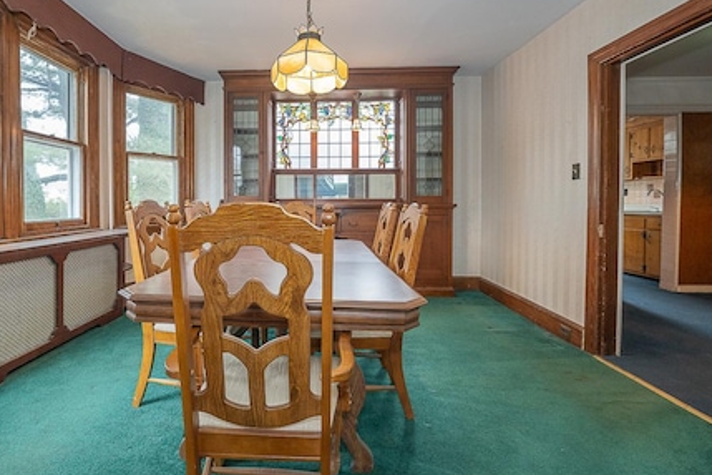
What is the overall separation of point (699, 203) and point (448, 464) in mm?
5242

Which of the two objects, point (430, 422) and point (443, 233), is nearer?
point (430, 422)

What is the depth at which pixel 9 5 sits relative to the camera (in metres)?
1.95

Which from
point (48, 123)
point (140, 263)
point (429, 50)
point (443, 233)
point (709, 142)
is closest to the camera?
point (140, 263)

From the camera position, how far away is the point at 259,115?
413cm

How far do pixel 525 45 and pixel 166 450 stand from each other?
4108 mm

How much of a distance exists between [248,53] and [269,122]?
0.79 meters

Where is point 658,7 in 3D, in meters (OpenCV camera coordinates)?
(1.64, -1.29, 2.40)

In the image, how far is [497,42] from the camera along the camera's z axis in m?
3.67

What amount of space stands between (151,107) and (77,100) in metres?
0.88

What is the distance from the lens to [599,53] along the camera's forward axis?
2.82 meters

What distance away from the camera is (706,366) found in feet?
9.46

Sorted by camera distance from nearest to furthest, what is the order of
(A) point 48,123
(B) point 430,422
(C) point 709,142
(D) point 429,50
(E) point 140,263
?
1. (E) point 140,263
2. (B) point 430,422
3. (A) point 48,123
4. (D) point 429,50
5. (C) point 709,142

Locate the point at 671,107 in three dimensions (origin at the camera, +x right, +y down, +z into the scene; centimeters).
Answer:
(363, -158, 522)

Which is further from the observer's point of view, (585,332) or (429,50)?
(429,50)

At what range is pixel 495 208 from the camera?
4489 mm

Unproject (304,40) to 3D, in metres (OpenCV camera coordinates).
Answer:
(-0.30, -1.07, 2.03)

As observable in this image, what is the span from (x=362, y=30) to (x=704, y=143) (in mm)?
4568

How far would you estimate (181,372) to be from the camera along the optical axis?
953 millimetres

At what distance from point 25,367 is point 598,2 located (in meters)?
4.37

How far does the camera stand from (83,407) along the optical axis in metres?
1.81

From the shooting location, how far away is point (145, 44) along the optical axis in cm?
319

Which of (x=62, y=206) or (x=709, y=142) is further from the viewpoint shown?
(x=709, y=142)
